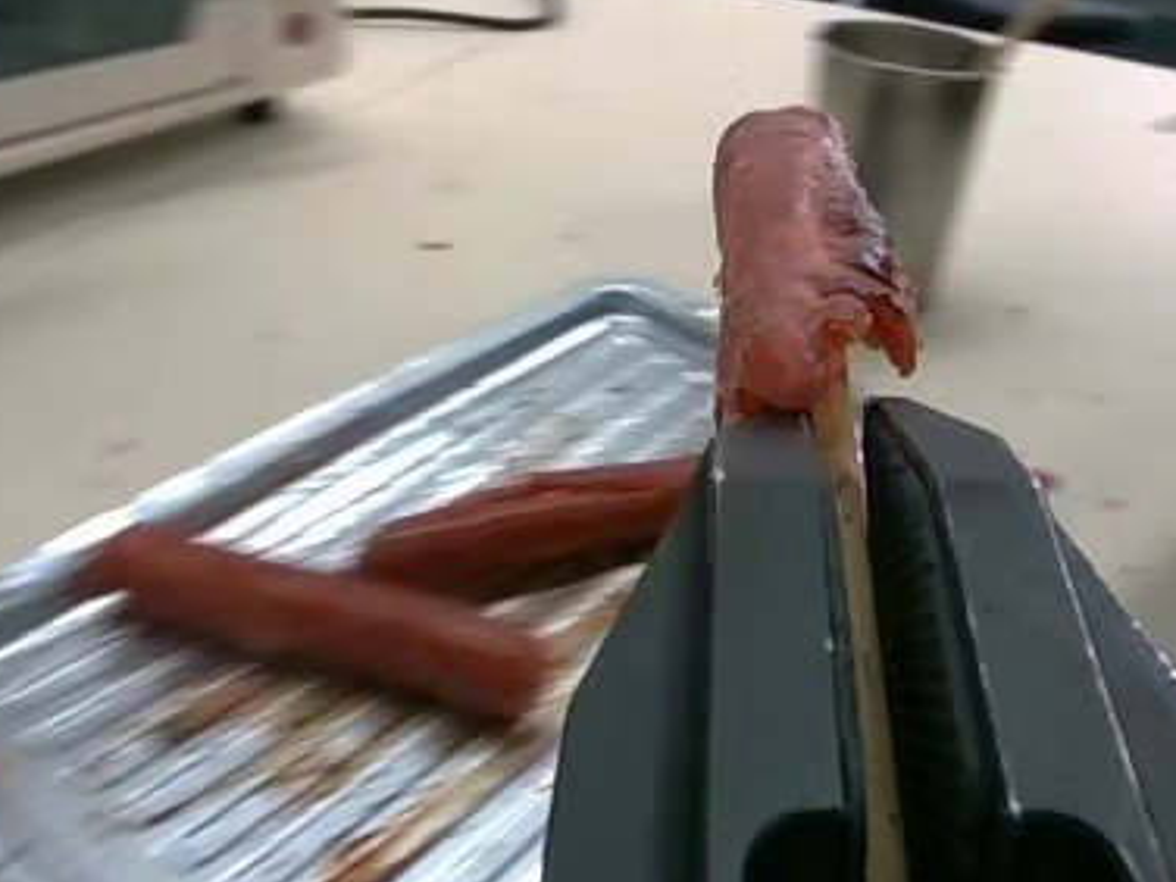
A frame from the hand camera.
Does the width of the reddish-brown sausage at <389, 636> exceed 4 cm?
no
